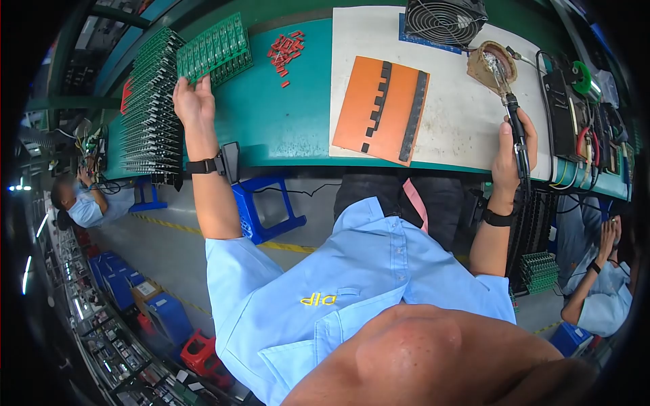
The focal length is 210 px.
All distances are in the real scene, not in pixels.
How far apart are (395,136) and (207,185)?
328mm

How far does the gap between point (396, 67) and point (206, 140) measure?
0.347 meters

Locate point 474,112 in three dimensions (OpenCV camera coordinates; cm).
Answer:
(24.5, -15.1, 27.1)

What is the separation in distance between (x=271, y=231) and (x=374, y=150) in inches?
25.59

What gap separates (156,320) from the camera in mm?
1304

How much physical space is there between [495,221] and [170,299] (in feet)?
8.367

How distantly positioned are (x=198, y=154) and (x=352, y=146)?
26.6 centimetres

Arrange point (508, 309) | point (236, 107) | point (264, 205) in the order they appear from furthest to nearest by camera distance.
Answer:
point (264, 205) → point (236, 107) → point (508, 309)

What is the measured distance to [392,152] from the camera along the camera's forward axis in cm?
31.7

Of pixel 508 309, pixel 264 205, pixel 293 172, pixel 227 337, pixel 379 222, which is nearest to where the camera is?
pixel 227 337

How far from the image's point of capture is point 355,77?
31.0 centimetres

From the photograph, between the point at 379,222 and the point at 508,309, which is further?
the point at 379,222

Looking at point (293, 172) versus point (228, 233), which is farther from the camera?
point (293, 172)

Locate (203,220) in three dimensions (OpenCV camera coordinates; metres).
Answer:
(-0.238, 0.037, 0.337)

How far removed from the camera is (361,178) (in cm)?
54.8

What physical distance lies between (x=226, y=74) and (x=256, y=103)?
12.1 cm

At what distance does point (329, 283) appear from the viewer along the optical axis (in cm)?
28.8

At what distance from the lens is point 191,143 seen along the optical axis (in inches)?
11.52

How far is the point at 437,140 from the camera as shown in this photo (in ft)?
0.986

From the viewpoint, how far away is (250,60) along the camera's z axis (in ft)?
1.109

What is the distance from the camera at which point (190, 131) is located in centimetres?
28.4

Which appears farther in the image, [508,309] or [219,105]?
[219,105]

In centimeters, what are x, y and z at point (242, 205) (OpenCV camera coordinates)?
(-34.7, 1.9, 76.8)
